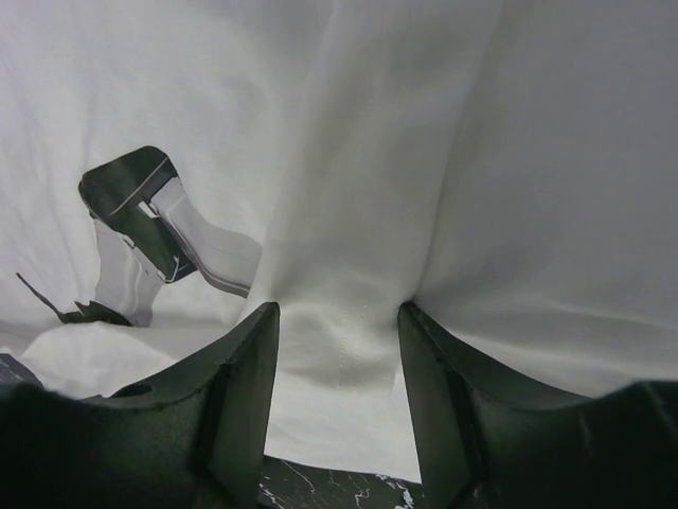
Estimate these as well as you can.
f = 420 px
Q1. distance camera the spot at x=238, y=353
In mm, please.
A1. 97 mm.

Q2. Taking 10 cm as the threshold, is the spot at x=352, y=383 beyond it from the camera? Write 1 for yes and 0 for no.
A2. 1

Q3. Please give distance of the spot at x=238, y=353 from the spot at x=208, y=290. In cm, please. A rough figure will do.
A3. 11 cm.

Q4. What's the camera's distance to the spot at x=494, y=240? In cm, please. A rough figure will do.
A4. 12 cm.

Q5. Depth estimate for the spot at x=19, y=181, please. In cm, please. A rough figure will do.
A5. 21 cm.

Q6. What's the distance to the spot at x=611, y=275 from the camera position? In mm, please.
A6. 110 mm.

